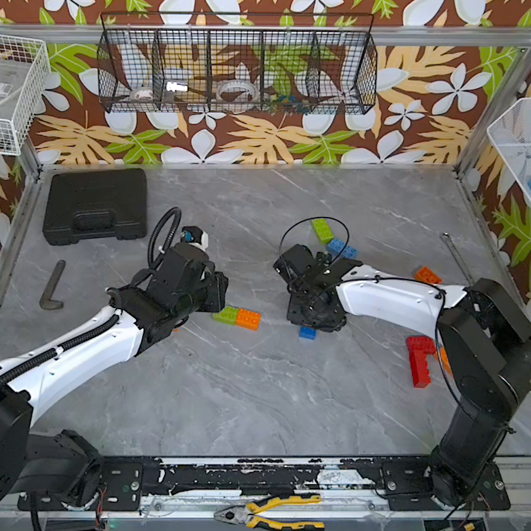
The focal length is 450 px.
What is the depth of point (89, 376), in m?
0.531
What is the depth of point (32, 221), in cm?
112.4
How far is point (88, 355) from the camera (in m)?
0.518
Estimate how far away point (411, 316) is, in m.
0.559
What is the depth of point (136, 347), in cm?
59.4
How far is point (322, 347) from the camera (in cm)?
91.8
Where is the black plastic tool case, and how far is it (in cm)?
(110, 206), 107.1 cm
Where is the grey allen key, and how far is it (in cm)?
(46, 300), 97.2 cm
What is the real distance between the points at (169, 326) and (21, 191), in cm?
79.1
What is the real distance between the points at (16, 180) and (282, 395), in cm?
86.5
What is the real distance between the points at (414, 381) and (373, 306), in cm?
37.9
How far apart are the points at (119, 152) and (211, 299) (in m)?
0.631
